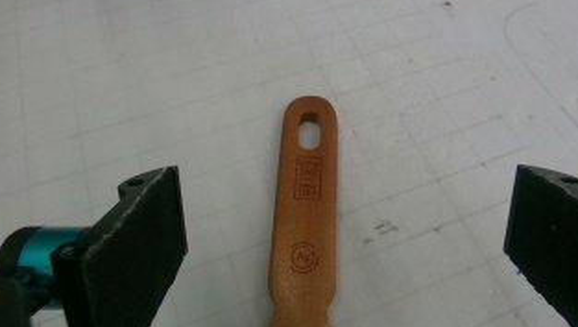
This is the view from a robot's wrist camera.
Estimate depth: the spatula at [303, 255]. Roughly is fine.

148 millimeters

Which one is more in the foreground, the spot at [362, 259] or the spot at [104, 237]?

the spot at [104, 237]

For this image, is the spot at [556, 108] less than 300 millimeters away from the camera?

yes

Tell me the distance from the viewpoint to the spot at [385, 154]. Roughly is fine.

180 millimeters

